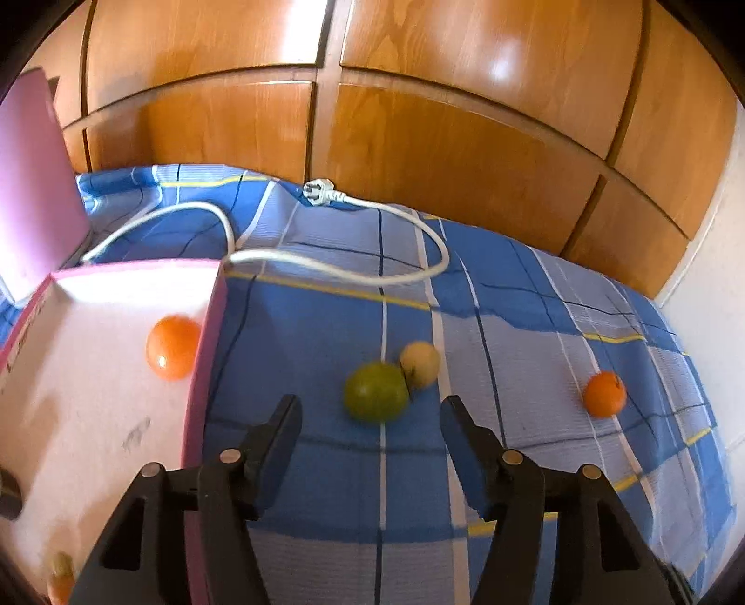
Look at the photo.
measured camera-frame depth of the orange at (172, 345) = 12.1 cm
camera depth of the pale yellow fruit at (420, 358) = 16.2 cm
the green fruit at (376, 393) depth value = 13.4 cm
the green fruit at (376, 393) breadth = 3.2 cm
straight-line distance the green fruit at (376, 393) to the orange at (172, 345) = 10.8 cm
